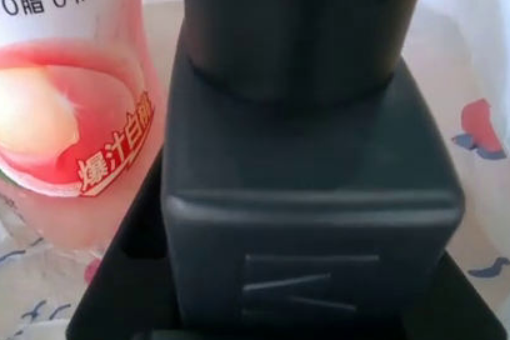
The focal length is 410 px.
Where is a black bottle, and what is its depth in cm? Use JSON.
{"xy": [313, 198], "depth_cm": 5.2}
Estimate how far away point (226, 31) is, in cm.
5.8
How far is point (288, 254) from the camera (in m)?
0.057
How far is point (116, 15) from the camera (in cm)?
10.4
